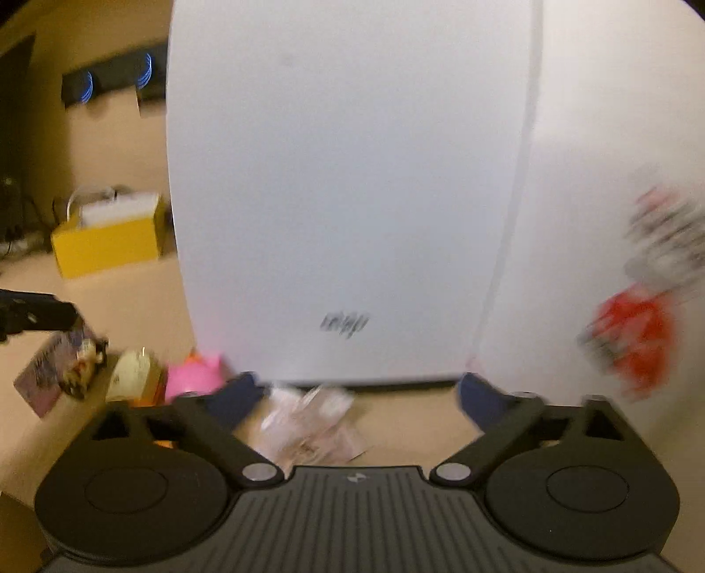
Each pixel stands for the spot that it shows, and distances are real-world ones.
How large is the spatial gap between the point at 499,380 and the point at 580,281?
0.10 meters

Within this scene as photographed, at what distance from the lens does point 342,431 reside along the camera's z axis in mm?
182

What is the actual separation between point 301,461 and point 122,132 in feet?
1.98

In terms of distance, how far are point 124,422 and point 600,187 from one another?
0.20 m

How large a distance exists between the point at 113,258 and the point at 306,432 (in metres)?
0.39

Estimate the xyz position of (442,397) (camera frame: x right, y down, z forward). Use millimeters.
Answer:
(61, 68, 226)

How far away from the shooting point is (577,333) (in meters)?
0.14

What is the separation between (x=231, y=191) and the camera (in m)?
0.17

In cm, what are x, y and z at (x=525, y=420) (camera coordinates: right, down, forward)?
(4.3, 3.0, 7.3)

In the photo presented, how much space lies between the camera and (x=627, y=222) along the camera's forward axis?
10.3cm

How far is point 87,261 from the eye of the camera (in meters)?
0.35

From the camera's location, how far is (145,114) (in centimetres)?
40.4

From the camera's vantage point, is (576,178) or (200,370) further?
(200,370)

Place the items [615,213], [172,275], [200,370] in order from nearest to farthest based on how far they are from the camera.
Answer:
[615,213] → [200,370] → [172,275]

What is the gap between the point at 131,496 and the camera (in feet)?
0.13

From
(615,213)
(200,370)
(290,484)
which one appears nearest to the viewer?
(290,484)

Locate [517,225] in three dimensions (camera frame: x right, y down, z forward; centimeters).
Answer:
(9.9, -5.0, 18.3)

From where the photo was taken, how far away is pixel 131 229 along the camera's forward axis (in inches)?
14.31

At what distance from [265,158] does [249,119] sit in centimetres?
2.4

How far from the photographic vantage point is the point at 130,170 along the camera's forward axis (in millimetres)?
450

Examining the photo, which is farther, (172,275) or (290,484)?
(172,275)

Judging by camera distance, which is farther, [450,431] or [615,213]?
[450,431]

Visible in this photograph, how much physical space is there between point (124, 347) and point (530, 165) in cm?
33.7
